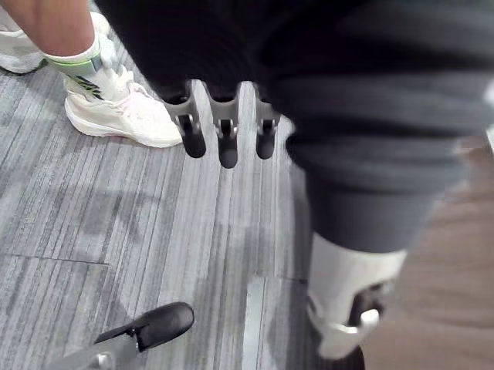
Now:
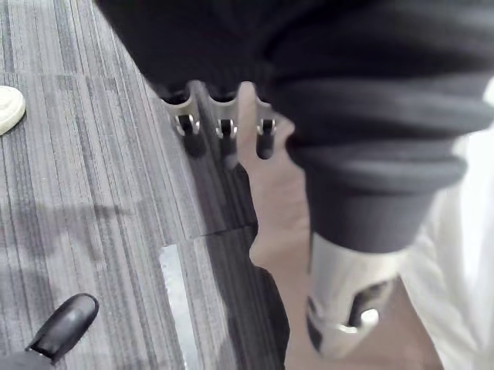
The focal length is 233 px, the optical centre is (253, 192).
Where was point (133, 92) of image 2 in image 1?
hidden
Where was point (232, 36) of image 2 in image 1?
on the gripper
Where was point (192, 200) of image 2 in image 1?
[289, 240]
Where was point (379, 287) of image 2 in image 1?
on the gripper
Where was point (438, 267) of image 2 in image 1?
out of view
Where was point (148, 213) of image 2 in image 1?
[251, 240]
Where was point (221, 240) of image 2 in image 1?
[305, 290]
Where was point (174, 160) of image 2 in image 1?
[283, 199]
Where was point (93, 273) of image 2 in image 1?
[196, 278]
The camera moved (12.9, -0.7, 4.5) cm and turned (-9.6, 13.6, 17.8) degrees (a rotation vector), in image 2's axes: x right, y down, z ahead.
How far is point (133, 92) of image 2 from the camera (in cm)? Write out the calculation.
Match in image 1: hidden, so can't triangulate
Estimated depth ≈ 64.5 cm
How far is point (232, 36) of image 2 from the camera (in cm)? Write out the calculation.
Match in image 1: it moves with the camera, so can't triangulate
Estimated depth ≈ 6.2 cm
